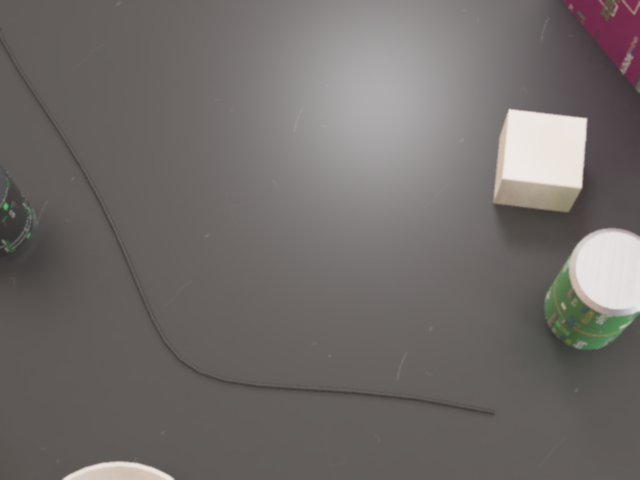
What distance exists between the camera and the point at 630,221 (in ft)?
3.449

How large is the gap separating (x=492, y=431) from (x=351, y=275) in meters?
0.170

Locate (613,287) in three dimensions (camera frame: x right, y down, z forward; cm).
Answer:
(21.1, 3.4, 90.9)

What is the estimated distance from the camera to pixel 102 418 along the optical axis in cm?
100.8

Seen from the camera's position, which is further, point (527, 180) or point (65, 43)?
point (65, 43)

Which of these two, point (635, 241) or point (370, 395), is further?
point (370, 395)

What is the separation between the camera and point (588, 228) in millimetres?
1050

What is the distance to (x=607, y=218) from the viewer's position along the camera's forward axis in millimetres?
1052

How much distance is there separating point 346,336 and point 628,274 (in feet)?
0.778

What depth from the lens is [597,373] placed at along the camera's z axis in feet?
3.327

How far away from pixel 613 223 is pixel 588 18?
7.13 inches

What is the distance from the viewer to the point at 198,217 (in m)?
1.057

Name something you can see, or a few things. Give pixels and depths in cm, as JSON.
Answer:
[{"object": "can", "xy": [596, 290], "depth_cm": 90.8}]

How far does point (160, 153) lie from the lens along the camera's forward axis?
1074 millimetres

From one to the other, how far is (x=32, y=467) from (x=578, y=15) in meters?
0.597

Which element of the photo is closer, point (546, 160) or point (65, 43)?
point (546, 160)

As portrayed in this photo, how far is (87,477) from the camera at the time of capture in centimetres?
96.0

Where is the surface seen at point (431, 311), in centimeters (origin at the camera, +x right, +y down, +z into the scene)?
(9.1, 5.8, 103.1)
